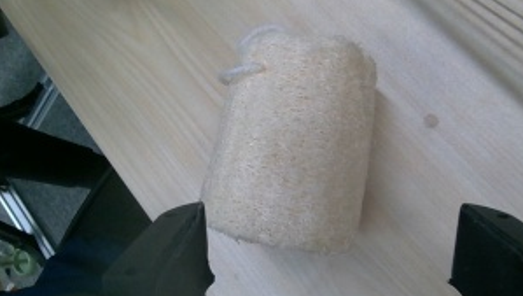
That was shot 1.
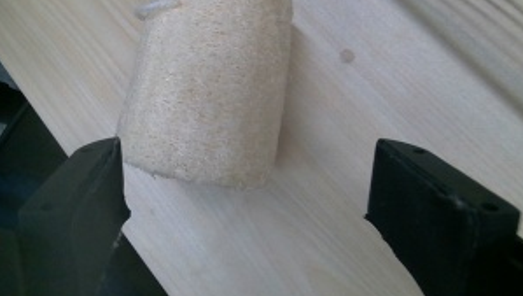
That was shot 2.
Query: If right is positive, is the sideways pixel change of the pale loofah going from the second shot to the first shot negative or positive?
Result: positive
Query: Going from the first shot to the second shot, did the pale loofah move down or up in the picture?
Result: up
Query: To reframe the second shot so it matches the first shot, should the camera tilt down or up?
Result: up
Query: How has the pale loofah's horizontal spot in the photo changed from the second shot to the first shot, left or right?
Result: right
